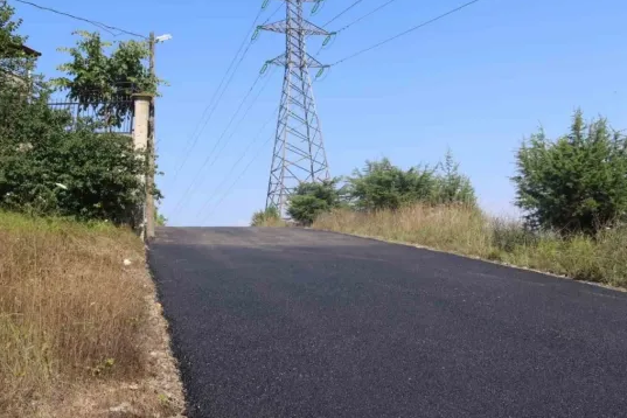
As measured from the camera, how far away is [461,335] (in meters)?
6.50

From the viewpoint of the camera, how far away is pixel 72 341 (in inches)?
193

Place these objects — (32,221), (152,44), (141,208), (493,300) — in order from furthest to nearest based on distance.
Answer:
(152,44), (141,208), (32,221), (493,300)

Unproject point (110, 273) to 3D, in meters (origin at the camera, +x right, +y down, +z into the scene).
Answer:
(-2.37, 0.76, 7.82)

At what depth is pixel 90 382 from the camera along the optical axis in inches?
179

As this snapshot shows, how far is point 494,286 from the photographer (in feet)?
31.4

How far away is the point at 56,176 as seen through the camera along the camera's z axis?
12.7m

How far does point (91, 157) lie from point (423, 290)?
7.48 metres

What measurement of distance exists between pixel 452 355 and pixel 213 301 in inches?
130

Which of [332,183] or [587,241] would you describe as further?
[332,183]

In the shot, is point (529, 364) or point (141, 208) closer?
point (529, 364)

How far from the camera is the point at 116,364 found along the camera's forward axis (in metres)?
4.91

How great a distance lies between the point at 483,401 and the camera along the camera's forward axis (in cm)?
467

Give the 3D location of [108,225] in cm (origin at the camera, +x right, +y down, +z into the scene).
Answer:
(-408, 33, 1328)

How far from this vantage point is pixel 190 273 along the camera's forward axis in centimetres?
1036

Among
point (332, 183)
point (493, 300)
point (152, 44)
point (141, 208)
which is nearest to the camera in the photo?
point (493, 300)

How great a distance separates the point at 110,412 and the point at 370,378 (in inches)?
77.7

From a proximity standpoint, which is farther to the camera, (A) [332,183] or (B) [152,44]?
(A) [332,183]

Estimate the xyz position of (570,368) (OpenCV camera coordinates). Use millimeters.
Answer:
(2130, 1321, 5498)

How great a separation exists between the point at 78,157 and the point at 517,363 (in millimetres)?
10019

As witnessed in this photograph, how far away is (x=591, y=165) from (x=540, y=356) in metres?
8.03

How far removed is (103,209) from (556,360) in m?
10.4

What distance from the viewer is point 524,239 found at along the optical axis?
13.7m
